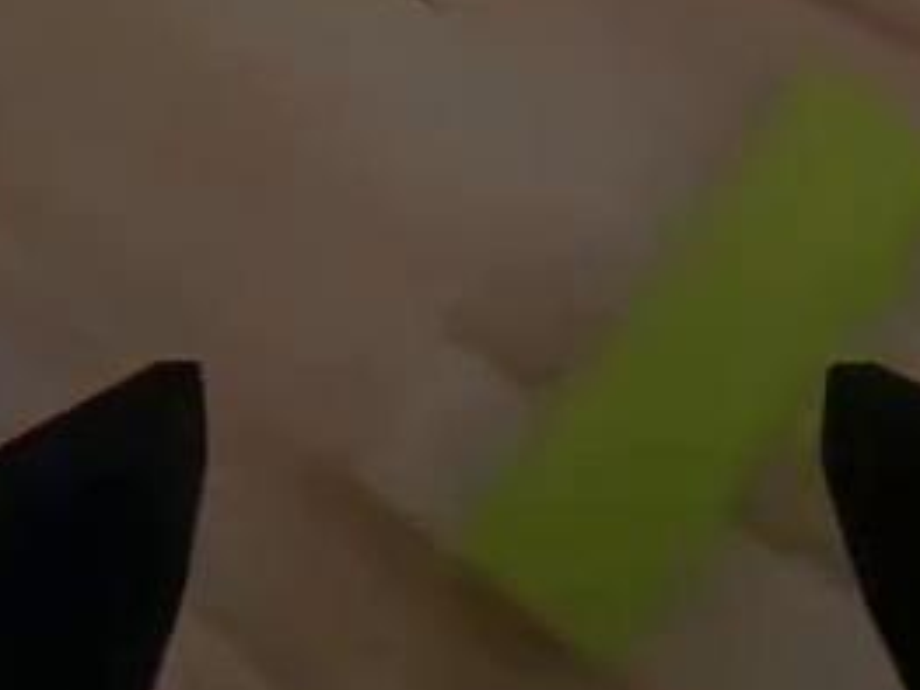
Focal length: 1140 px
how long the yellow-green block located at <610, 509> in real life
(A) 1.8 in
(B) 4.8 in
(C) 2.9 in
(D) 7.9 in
C

